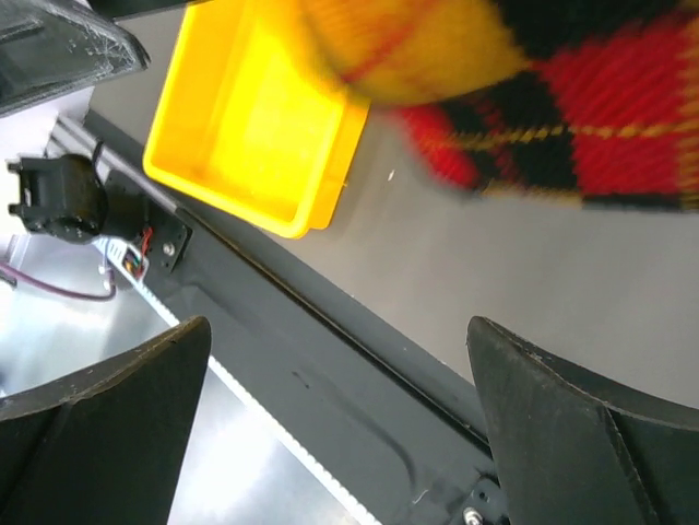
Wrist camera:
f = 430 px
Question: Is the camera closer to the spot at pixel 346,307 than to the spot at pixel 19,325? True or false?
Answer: true

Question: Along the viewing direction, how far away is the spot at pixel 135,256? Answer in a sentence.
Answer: I'd estimate 582 millimeters.

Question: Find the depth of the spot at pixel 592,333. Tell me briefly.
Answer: Estimated at 313 millimeters.

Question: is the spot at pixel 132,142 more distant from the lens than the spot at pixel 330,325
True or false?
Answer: true

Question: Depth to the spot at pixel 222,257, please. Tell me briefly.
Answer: 502 millimeters, roughly.

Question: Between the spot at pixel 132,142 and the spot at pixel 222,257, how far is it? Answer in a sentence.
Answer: They're about 256 millimeters apart.

